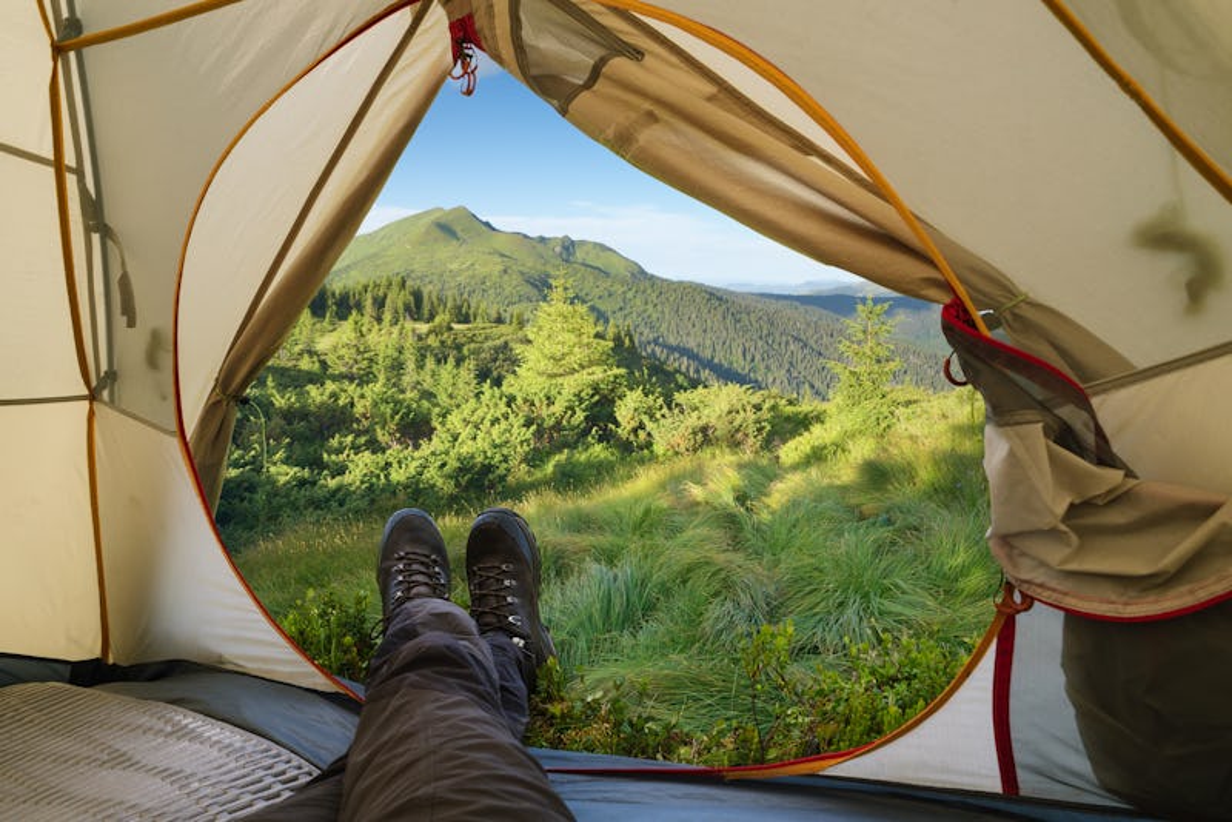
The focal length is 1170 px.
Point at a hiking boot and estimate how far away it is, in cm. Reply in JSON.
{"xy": [507, 585], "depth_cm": 167.0}
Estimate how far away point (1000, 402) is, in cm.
123.7
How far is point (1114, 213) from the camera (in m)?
1.23
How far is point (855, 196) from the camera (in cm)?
133.6
